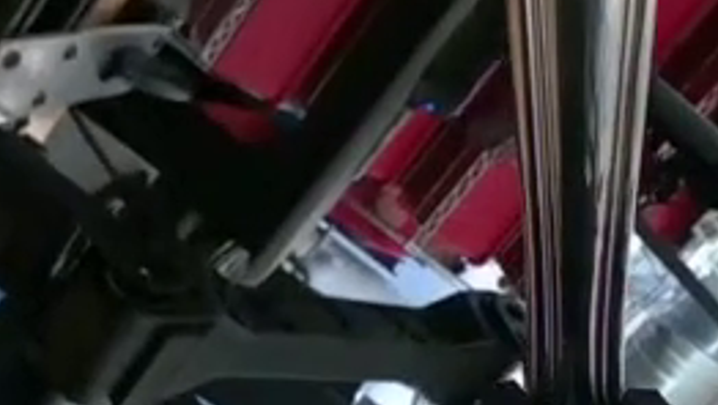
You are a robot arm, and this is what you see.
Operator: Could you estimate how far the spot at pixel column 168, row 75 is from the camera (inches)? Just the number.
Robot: 22.5
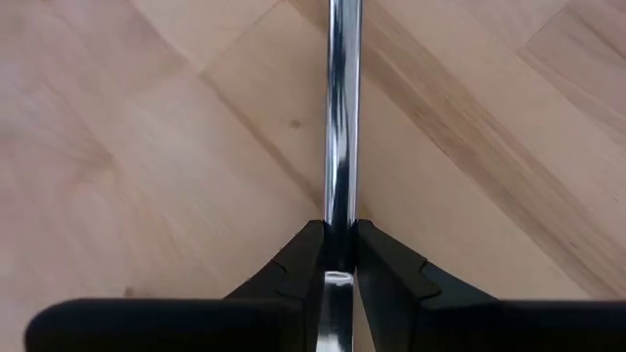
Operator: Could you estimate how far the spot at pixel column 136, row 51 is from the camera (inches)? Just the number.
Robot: 5.3
